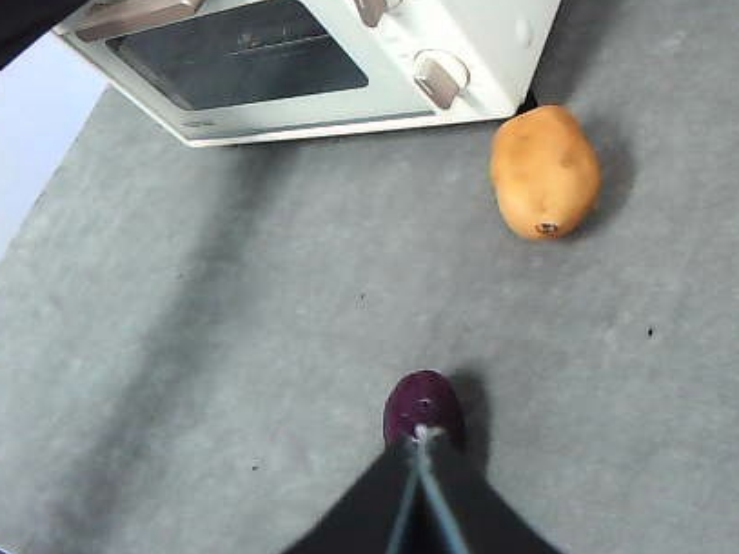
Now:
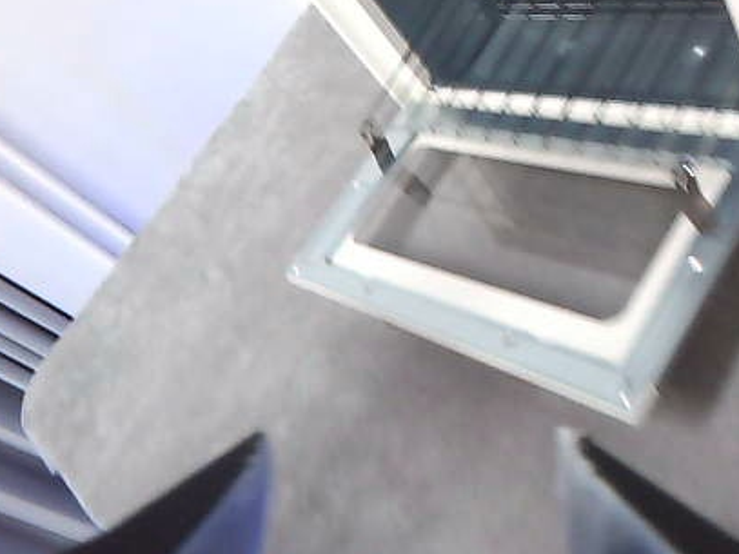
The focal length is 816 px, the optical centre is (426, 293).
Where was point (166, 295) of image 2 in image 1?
[5, 335]
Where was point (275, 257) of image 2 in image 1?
[95, 281]
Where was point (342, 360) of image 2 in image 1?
[154, 343]
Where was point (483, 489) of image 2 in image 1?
[263, 401]
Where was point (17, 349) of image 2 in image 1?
out of view
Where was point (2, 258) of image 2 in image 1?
out of view
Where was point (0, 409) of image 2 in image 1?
out of view
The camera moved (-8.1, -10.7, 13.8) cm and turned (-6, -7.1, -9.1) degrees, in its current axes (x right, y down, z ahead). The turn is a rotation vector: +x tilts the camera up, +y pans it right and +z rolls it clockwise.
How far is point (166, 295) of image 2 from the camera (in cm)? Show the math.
Match in image 1: (5, 335)
Lens distortion: small
Corrected for the turn = (5, 335) rotated by (6, 7.1, 9.1) degrees = (130, 194)
Parallax in y = 194 − 295 = -101 px
Pixels from centre = 194 − 293 = -99 px
Depth = (focal length × move down − pixels from centre × move ahead) / parallax = (816 × (-10.7) − (-99) × 13.8) / (-101) = (-8731.2 − (-1366.2)) / (-101) = -7365 / (-101) = 72.9 cm
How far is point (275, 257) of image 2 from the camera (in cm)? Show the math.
Match in image 1: (95, 281)
Lens distortion: small
Corrected for the turn = (95, 281) rotated by (6, 7.1, 9.1) degrees = (217, 155)
Parallax in y = 155 − 257 = -102 px
Pixels from centre = 155 − 293 = -138 px
Depth = (focal length × move down − pixels from centre × move ahead) / parallax = (816 × (-10.7) − (-138) × 13.8) / (-102) = (-8731.2 − (-1904.4)) / (-102) = -6826.8 / (-102) = 66.9 cm
